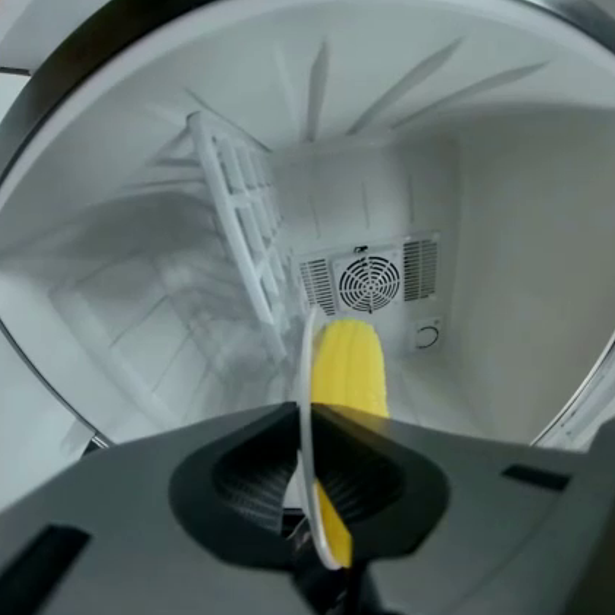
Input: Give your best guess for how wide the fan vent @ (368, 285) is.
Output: Approx. 79 mm.
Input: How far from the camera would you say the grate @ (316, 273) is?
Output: Approx. 284 mm.
